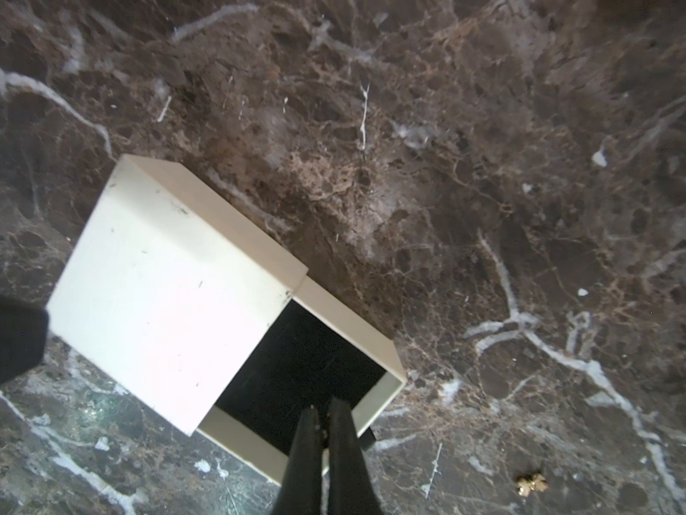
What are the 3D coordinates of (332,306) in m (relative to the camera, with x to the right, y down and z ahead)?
(-0.005, 0.021, 0.131)

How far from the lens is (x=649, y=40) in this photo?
125 mm

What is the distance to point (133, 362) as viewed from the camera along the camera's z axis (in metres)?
0.11

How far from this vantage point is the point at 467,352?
0.498ft

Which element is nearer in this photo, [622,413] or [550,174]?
[550,174]

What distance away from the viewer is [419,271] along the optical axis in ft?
0.47

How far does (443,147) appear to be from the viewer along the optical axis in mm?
133

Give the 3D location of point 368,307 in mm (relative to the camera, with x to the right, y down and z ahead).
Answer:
(13, 24, 148)

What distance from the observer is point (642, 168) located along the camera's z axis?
0.441 feet

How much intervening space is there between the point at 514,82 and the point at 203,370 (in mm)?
173

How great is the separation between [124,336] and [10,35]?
14.4 centimetres

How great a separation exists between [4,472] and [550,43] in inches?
14.75

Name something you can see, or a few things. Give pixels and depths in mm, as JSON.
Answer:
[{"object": "loose earring", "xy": [531, 484], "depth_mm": 163}]

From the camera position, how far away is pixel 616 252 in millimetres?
141

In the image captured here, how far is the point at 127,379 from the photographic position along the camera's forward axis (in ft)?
0.38

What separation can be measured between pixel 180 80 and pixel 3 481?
26.1cm

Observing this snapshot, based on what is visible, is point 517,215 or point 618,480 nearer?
point 517,215

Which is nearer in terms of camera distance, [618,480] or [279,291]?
[279,291]
